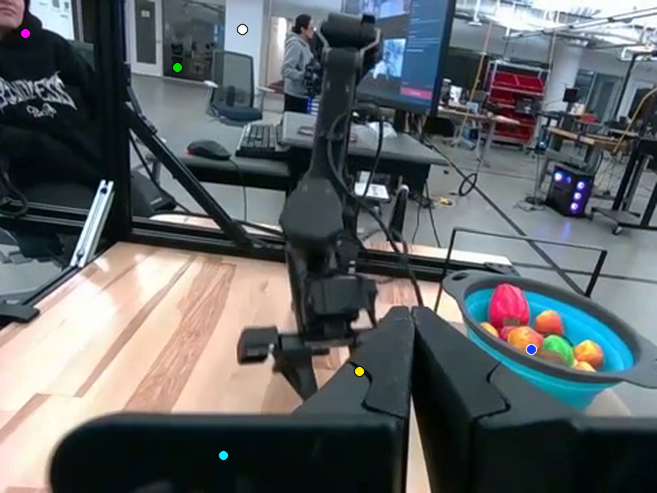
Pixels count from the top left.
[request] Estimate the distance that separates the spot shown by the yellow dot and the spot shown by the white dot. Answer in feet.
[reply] 17.2ft
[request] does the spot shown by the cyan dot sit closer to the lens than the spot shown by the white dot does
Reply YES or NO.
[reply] YES
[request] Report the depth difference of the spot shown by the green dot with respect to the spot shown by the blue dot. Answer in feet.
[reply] 14.6ft
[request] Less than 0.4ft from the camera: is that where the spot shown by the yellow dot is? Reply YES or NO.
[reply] YES
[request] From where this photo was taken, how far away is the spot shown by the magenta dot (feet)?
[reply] 4.0ft
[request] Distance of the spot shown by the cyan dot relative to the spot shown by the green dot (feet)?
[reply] 17.9ft
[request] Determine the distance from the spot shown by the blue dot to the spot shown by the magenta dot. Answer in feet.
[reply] 4.6ft
